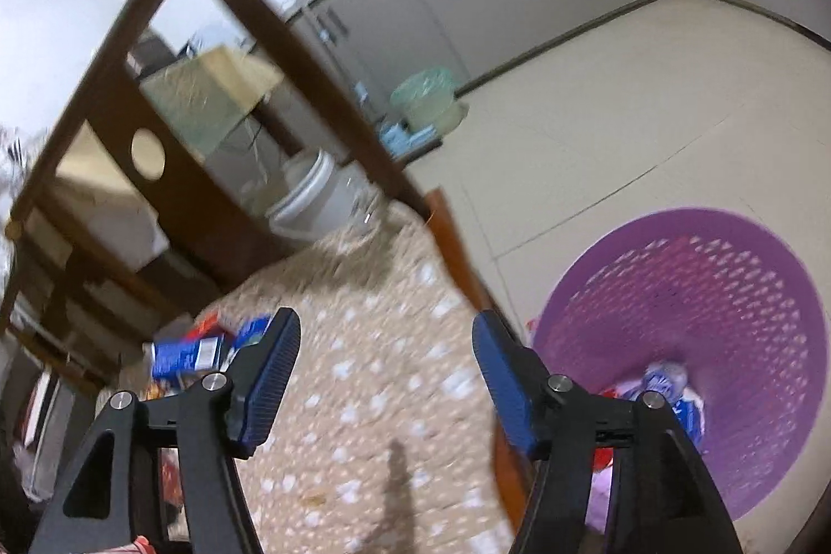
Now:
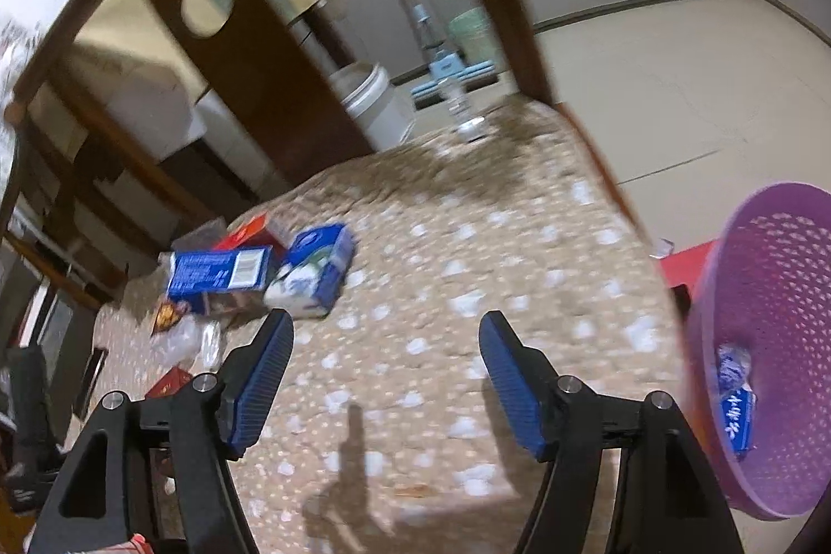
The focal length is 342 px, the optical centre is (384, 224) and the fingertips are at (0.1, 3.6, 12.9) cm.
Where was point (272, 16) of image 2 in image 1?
[192, 161]
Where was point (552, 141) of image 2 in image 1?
[409, 233]
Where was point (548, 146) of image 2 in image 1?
[407, 238]
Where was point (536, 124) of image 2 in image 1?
[396, 222]
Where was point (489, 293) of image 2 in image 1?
[357, 360]
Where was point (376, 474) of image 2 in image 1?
[290, 491]
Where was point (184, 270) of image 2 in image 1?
[162, 356]
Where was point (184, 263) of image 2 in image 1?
[161, 351]
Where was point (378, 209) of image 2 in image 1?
[297, 300]
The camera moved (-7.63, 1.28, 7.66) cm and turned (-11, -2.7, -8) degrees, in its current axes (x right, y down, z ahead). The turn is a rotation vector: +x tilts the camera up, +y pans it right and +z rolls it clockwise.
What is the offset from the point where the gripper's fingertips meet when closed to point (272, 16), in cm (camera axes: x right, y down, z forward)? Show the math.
In image 1: (192, 161)
Lens distortion: too large to triangulate
Estimated depth ≈ 20.1 cm
Right of the camera ≈ -8.0 cm
Down from the camera ≈ -14.8 cm
Offset = (right, down, depth) − fingertips = (-8.0, -14.8, 20.1) − (0.1, 3.6, 12.9) = (-8.1, -18.4, 7.2) cm
Is that point where the fingertips would close? no
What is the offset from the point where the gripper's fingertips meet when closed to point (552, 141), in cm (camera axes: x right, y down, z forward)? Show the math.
In image 1: (409, 233)
Lens distortion: too large to triangulate
Estimated depth ≈ 20.5 cm
Right of the camera ≈ 11.3 cm
Down from the camera ≈ -5.6 cm
Offset = (right, down, depth) − fingertips = (11.3, -5.6, 20.5) − (0.1, 3.6, 12.9) = (11.2, -9.2, 7.6) cm
Is that point where the fingertips would close? no
